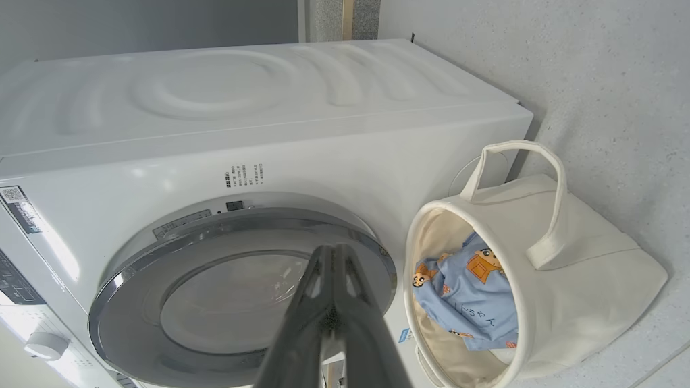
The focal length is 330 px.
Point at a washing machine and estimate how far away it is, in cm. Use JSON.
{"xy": [130, 191], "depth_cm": 41.4}
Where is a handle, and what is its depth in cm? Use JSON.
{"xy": [544, 251], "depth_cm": 35.7}
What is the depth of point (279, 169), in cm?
45.7
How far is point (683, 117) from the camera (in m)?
0.36
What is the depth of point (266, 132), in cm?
43.0
